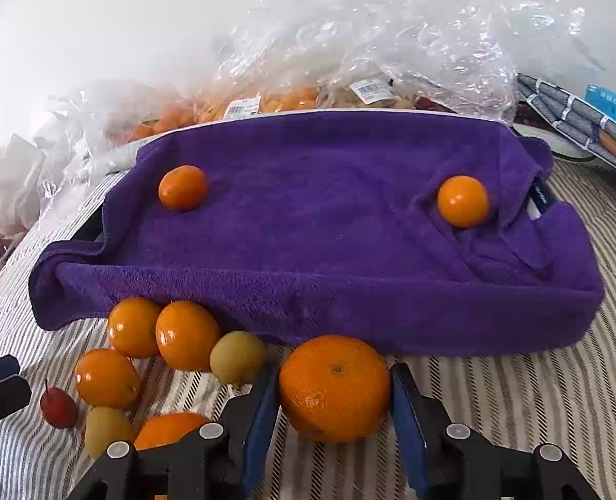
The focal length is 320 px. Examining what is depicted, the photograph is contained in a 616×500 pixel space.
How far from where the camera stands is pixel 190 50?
0.394m

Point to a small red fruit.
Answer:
(59, 406)

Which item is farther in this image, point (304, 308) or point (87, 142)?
point (87, 142)

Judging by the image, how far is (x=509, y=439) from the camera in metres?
0.091

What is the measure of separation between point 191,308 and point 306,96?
30.5cm

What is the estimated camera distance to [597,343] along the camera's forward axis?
0.110 metres

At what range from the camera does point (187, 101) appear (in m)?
0.428

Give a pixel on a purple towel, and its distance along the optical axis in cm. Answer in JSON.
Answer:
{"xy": [329, 238], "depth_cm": 18.9}

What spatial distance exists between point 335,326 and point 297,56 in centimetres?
37.2

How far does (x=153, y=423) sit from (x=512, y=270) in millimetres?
181

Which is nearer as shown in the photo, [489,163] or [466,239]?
[466,239]

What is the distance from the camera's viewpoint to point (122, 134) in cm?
35.3

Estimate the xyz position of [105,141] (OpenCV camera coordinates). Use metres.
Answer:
(-0.261, -0.147, 0.333)

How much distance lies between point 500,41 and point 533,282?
248mm

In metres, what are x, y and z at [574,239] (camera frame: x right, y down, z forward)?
(0.139, -0.011, 0.124)

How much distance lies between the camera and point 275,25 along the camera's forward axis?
34.9 cm

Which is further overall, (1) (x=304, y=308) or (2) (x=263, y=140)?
(2) (x=263, y=140)

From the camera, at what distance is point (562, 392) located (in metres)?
0.099

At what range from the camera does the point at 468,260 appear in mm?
155
